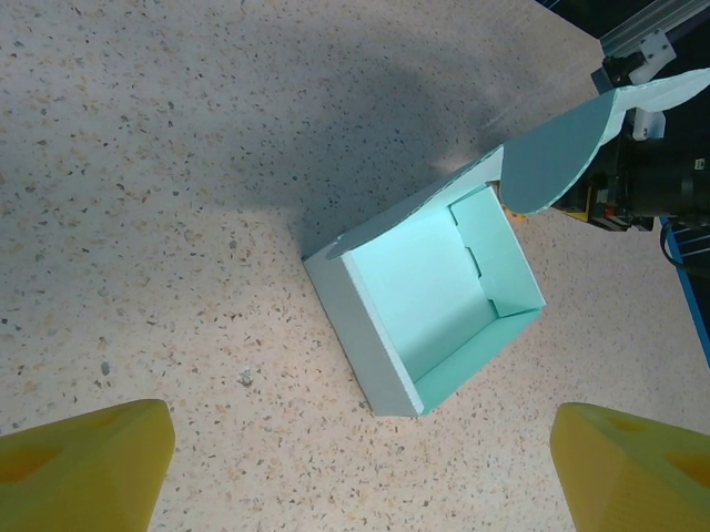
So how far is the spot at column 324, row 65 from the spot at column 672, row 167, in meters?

Roughly 0.247 metres

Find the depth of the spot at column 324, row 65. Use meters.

Roughly 0.312 metres

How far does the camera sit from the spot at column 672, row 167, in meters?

Roughly 0.281 metres

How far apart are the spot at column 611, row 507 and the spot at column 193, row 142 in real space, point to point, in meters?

Roughly 0.238 metres

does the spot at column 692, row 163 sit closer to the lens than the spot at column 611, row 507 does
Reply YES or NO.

NO

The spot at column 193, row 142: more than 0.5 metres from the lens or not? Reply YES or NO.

NO

